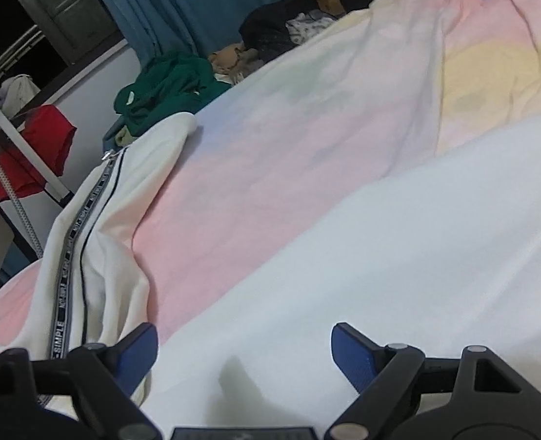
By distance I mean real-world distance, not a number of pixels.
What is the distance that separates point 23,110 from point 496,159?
179.0 centimetres

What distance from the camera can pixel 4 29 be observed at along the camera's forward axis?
125.7cm

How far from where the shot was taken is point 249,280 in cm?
26.2

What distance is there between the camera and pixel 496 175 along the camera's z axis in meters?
0.237

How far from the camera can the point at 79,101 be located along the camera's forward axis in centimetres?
141.5

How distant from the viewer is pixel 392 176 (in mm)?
283

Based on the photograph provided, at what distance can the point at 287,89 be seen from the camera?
48.5cm

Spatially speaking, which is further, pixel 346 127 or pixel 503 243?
pixel 346 127

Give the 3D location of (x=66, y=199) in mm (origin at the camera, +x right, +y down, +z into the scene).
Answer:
(-622, -70, 986)

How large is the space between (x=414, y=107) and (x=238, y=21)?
1.424 metres

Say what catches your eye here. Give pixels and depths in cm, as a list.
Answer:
- white garment [457,243]: 21.3 cm

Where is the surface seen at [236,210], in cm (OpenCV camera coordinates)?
(-3.2, -1.0, 34.9)

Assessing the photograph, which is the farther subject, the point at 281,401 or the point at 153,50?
the point at 153,50

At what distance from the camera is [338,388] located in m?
0.173

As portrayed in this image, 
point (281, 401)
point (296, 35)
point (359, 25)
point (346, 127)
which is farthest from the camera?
point (296, 35)

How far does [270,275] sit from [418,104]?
241mm

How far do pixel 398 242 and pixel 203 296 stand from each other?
157mm

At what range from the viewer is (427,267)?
209 mm
